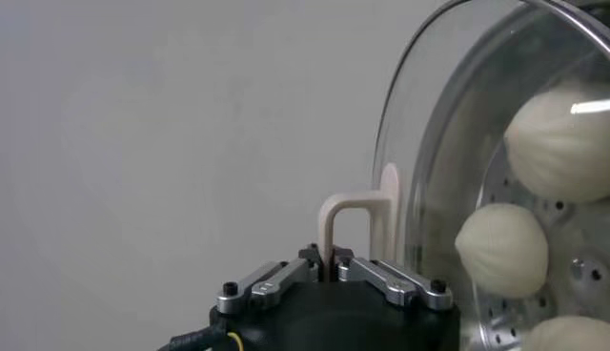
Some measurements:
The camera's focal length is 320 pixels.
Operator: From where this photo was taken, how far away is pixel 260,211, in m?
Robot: ~0.536 metres
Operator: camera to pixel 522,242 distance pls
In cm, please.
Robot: ~23.3 centimetres
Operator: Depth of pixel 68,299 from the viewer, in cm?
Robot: ~54.7 centimetres
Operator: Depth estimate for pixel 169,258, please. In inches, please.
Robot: ~21.3 inches
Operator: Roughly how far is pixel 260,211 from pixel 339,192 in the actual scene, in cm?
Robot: ~13.8 centimetres
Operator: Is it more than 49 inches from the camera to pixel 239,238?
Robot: nope
